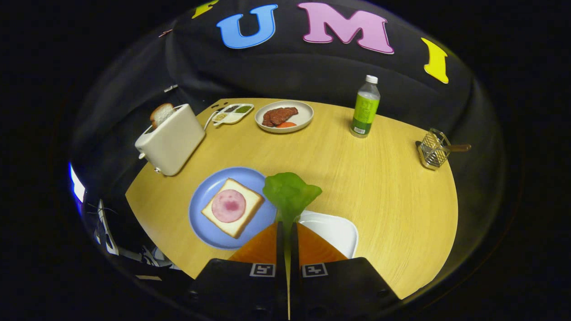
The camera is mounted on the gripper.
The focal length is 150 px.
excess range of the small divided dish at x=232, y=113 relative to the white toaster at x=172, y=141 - 8.8 inches
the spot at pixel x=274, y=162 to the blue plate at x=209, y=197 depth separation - 3.0 inches
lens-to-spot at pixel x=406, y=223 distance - 8.6 inches
